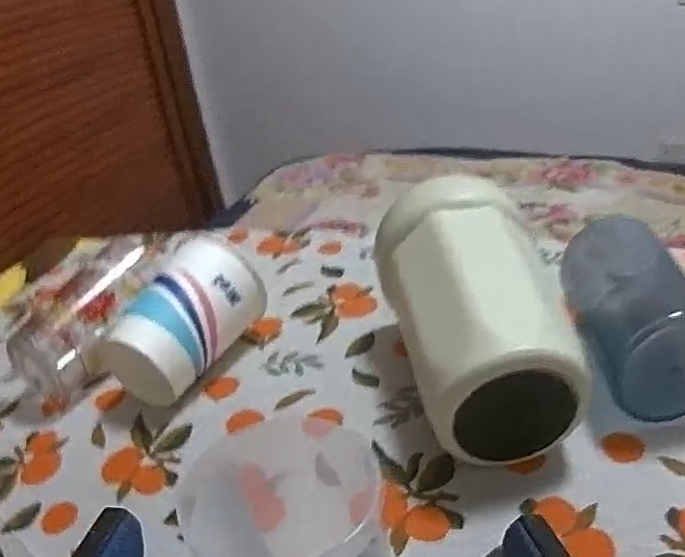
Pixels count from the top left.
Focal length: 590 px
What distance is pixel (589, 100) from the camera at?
195.3 centimetres
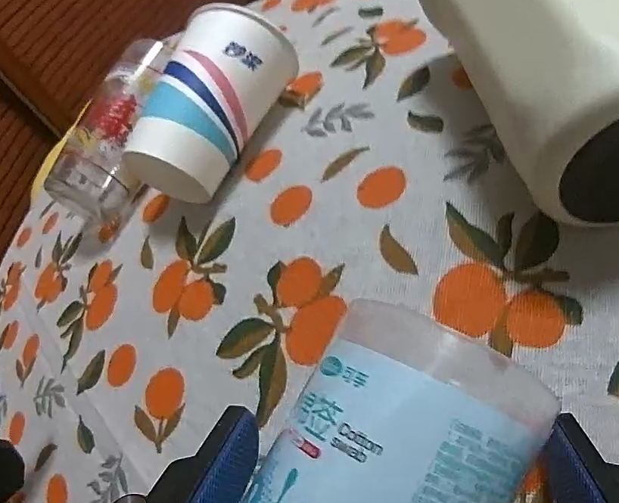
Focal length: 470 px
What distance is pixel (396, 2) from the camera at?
27.2 centimetres
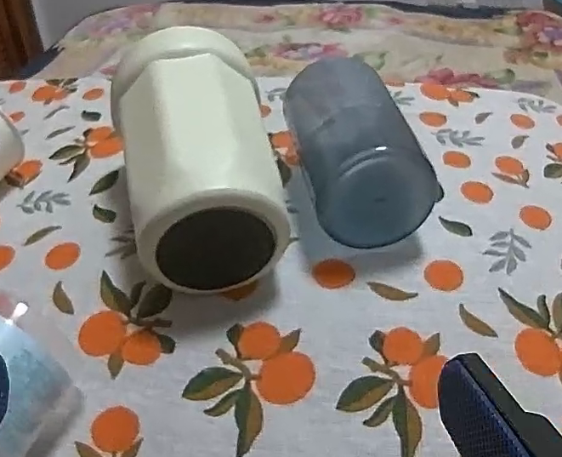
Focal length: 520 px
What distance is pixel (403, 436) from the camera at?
19.4 centimetres
